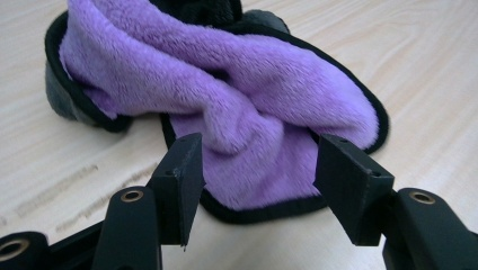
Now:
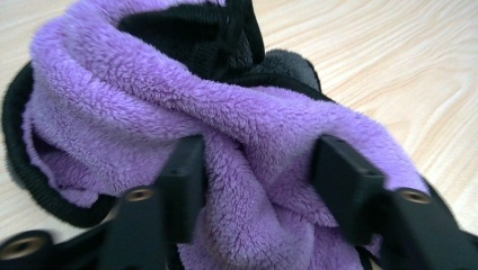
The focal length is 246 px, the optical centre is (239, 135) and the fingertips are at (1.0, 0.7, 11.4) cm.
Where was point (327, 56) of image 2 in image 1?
[298, 19]
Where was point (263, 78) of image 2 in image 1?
[240, 27]
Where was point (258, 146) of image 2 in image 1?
[240, 74]
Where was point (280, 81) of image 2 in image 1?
[254, 29]
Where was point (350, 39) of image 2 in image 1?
[317, 6]
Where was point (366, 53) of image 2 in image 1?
[331, 15]
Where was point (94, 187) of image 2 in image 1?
[113, 108]
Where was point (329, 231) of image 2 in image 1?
[295, 131]
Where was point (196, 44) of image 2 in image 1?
[186, 4]
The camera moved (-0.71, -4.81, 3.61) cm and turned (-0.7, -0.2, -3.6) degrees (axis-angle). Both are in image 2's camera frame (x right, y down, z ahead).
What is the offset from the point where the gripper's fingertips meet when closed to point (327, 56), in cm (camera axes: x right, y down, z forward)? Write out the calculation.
In image 1: (298, 19)
Lens distortion: small
Without the rotation = (298, 19) rotated by (0.7, 0.2, 3.6) degrees = (307, 19)
Disparity in y = 19 - 56 = -37 px
Pixels from centre = 19 - 135 = -116 px
Depth = (focal length × move down - pixels from centre × move ahead) / disparity = (246 × (-4.81) - (-116) × 3.61) / (-37) = (-1183.26 - (-418.76)) / (-37) = -764.5 / (-37) = 20.7 cm
Right of the camera = (x - centre x) × depth / focal length = (327 - 239) × 20.7 / 246 = 7.4 cm
Down from the camera = (y - centre y) × depth / focal length = (56 - 135) × 20.7 / 246 = -6.6 cm
Offset = (right, down, depth) - fingertips = (7.4, -6.6, 20.7) - (1.0, 0.7, 11.4) = (6.4, -7.3, 9.3) cm
Between the fingers? no
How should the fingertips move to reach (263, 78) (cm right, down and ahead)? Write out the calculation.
In image 1: (240, 27)
Lens distortion: small
Without the rotation = (240, 27) rotated by (0.7, 0.2, 3.6) degrees = (248, 24)
Disparity in y = 24 - 78 = -54 px
Pixels from centre = 24 - 135 = -111 px
Depth = (focal length × move down - pixels from centre × move ahead) / disparity = (246 × (-4.81) - (-111) × 3.61) / (-54) = (-1183.26 - (-400.71)) / (-54) = -782.55 / (-54) = 14.5 cm
Right of the camera = (x - centre x) × depth / focal length = (263 - 239) × 14.5 / 246 = 1.4 cm
Down from the camera = (y - centre y) × depth / focal length = (78 - 135) × 14.5 / 246 = -3.4 cm
Offset = (right, down, depth) - fingertips = (1.4, -3.4, 14.5) - (1.0, 0.7, 11.4) = (0.4, -4.1, 3.1) cm
Between the fingers? no
